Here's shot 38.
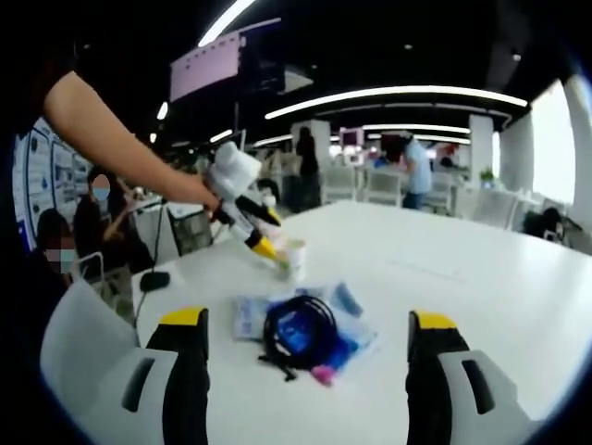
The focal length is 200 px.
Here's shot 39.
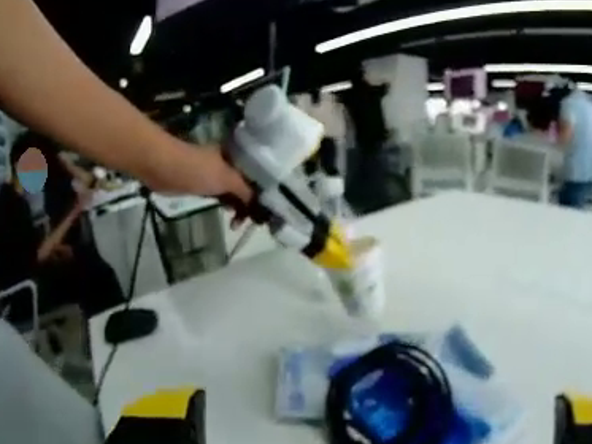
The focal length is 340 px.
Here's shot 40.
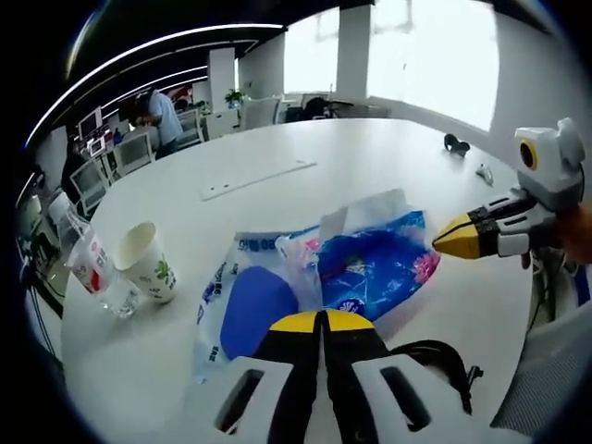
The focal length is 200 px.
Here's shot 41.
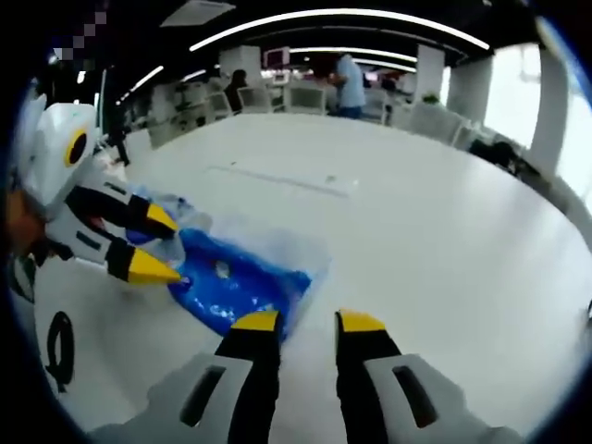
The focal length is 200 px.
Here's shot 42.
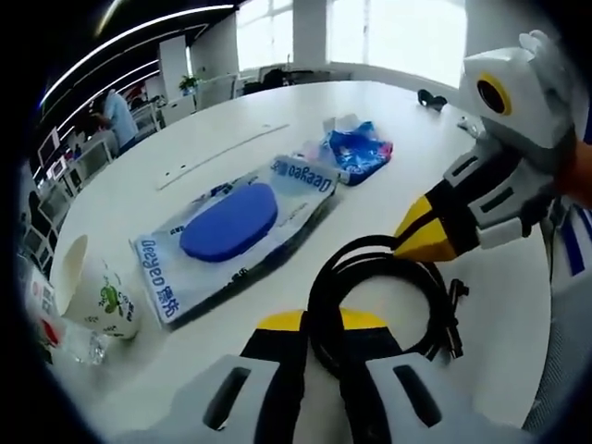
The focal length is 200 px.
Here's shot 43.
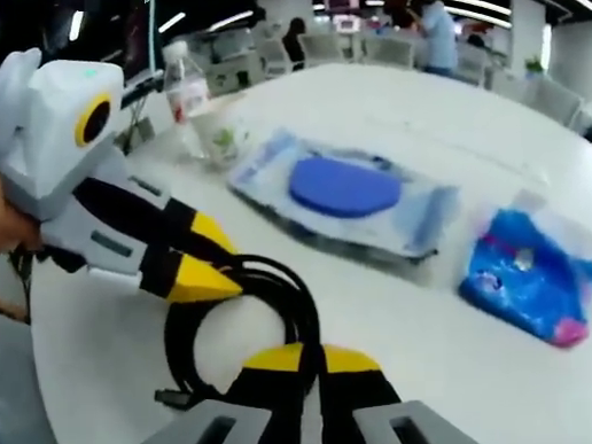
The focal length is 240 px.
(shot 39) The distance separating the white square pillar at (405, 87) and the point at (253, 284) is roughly 539.4 cm.
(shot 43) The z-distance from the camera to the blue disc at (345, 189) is 20.9 cm.
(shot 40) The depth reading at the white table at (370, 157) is 53.8 cm.
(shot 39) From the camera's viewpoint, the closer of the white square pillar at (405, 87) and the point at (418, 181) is the point at (418, 181).
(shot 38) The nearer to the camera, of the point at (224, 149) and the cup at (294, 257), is the point at (224, 149).
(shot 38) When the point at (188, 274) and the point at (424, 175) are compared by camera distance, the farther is the point at (424, 175).
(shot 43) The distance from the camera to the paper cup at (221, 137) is 25.3 cm.
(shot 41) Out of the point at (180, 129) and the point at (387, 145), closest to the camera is the point at (387, 145).
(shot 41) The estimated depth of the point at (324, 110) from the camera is 202.5 cm.
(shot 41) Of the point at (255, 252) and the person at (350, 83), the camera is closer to the point at (255, 252).
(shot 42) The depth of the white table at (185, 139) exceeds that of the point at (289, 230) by 22.4 cm.
